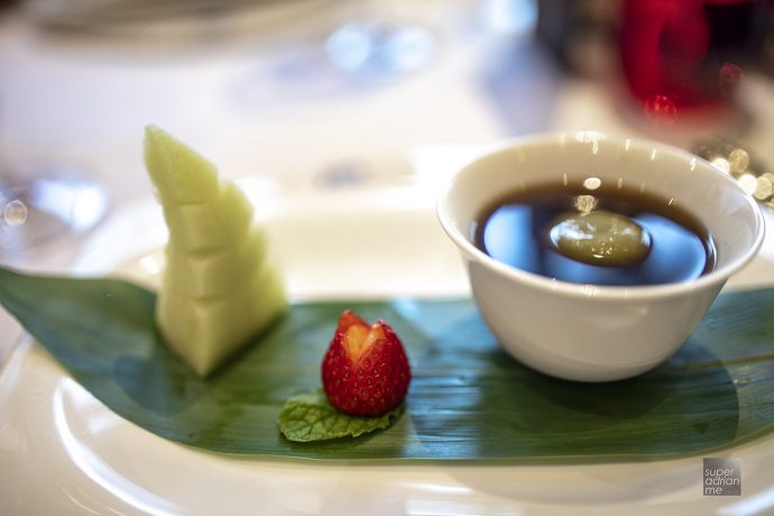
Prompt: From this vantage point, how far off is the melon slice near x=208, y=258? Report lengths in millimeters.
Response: About 312 mm.

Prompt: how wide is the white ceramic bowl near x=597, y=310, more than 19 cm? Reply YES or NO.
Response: NO.

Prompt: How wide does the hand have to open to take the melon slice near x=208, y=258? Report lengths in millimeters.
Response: About 31 mm.

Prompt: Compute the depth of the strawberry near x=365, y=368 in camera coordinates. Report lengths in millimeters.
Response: About 286 mm.

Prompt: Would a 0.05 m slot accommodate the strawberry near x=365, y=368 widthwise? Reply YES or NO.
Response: YES.

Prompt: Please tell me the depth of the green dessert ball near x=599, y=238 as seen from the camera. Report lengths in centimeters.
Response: About 29.9 cm.

